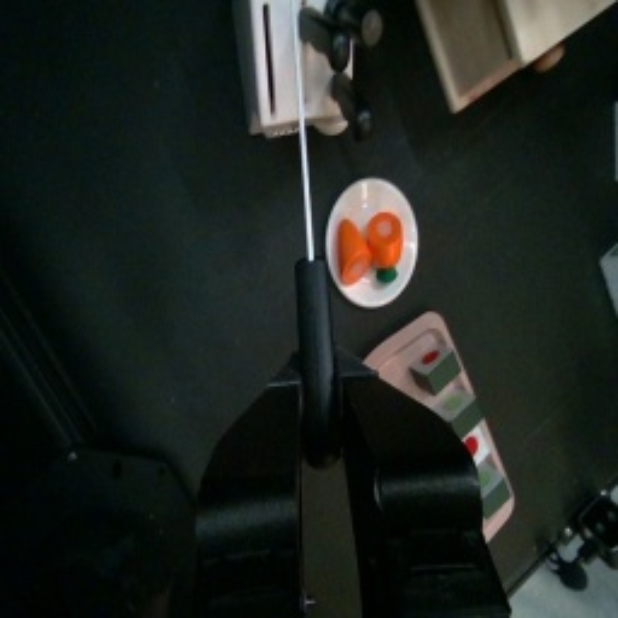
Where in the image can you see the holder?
[281, 76]

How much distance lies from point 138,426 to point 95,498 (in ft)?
0.19

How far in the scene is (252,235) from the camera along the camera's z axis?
14.69 inches

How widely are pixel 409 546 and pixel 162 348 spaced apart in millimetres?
339

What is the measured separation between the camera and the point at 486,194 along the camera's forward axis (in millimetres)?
406

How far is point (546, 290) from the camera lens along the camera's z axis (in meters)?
0.42

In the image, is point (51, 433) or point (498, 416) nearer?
point (51, 433)

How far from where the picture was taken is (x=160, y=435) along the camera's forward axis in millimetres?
374

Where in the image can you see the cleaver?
[305,206]

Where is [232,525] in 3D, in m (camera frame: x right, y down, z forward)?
(-0.014, 0.030, 0.070)

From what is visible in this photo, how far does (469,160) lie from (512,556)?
34.9cm

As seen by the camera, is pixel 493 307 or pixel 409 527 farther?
pixel 493 307

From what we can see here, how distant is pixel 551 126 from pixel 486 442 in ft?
0.89

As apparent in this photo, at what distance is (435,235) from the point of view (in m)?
0.40

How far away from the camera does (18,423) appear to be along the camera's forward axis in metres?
0.34

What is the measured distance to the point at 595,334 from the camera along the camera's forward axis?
1.438ft

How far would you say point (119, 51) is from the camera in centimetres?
34.6

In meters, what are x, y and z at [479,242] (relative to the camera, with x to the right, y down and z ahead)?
(0.183, -0.056, 0.408)

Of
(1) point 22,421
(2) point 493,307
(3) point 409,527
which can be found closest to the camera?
(3) point 409,527
